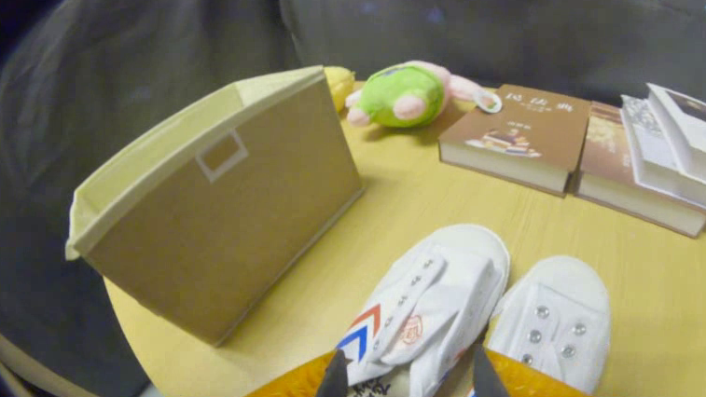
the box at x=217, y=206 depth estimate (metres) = 0.227
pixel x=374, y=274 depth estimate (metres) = 0.272
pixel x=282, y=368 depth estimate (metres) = 0.215
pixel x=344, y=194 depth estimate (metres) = 0.354
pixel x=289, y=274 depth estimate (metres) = 0.300
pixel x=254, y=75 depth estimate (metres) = 0.927
